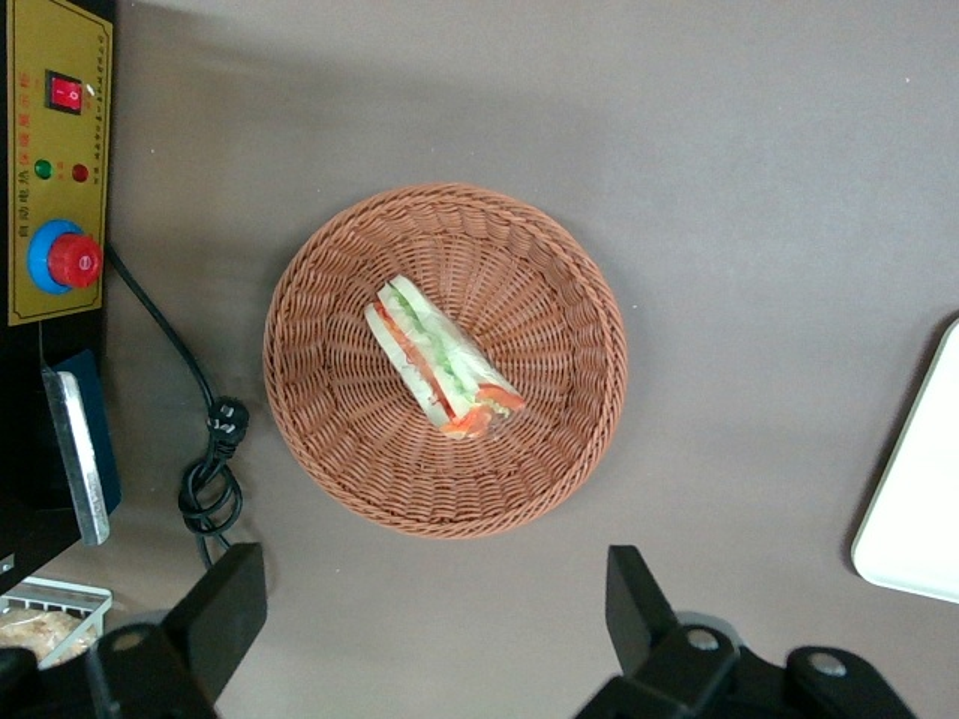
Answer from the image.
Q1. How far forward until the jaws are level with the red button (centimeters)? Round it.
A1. About 31 cm, forward only.

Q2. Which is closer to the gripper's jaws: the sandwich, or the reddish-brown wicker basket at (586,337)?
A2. The sandwich.

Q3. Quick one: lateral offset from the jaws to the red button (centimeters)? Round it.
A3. 31 cm left to line up with the red button.

